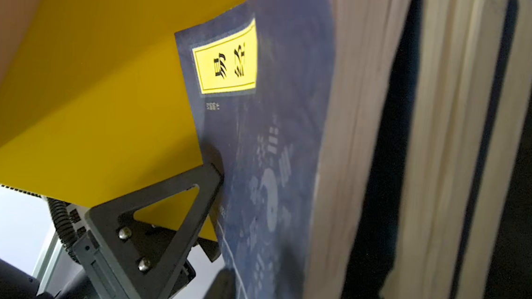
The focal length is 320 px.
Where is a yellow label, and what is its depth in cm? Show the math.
Location: (227, 58)
Opposite edges: (224, 37), (232, 91)
Span in pixels = sqrt((232 - 224)**2 + (91 - 37)**2) = 55 px
True span ~ 2.6 cm
Depth = focal length * true span / span in pixels = 320 * 2.6 / 55 = 15.1 cm
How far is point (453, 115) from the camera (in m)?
0.085
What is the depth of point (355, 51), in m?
0.069
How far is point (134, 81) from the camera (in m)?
0.224
